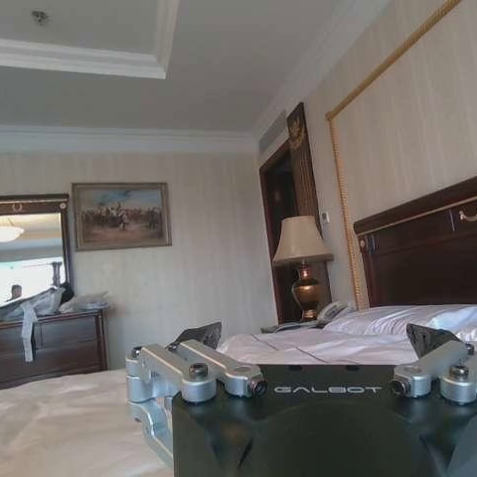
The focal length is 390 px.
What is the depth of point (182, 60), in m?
2.730
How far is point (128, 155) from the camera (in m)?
3.671
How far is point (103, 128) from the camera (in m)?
3.577
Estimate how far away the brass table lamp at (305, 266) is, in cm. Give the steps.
True size ~ 60.2 cm
Opposite edges: (284, 220), (320, 297)
Size in the image = sqrt((320 - 284)**2 + (297 - 220)**2) = 85 px
Distance from the camera = focal length * true size / size in the image = 390 * 60.2 / 85 = 276.2 cm
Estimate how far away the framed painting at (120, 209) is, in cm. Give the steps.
True size ~ 60.4 cm
Opposite edges: (119, 183), (123, 247)
Size in the image = sqrt((123 - 119)**2 + (247 - 183)**2) = 64 px
Distance from the camera = focal length * true size / size in the image = 390 * 60.4 / 64 = 368.1 cm
